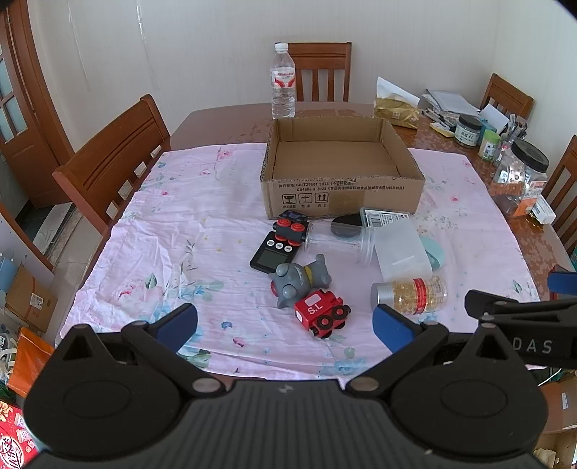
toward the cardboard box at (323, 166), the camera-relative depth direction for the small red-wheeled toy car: farther
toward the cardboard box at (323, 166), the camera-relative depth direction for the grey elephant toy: farther
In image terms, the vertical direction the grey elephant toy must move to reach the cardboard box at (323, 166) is up.
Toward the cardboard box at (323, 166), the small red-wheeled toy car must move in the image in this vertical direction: up.
